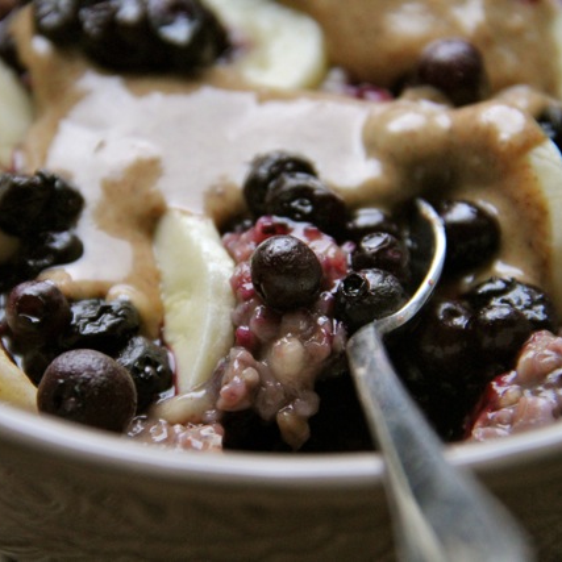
Question: To grasp the dark blue blueberry at pixel (x=88, y=390), what opening width is needed? Reply in plain English.
Answer: Close to 1.1 centimetres.

Question: Tell me how far into the scene the blueberry at pixel (x=29, y=203) sits, measured from the camera. Reply in plain English.
Answer: It's about 21.5 centimetres away.

Question: please estimate depth for the dark blue blueberry at pixel (x=88, y=390)
Reply in plain English.
Answer: Roughly 18.9 centimetres from the viewpoint.

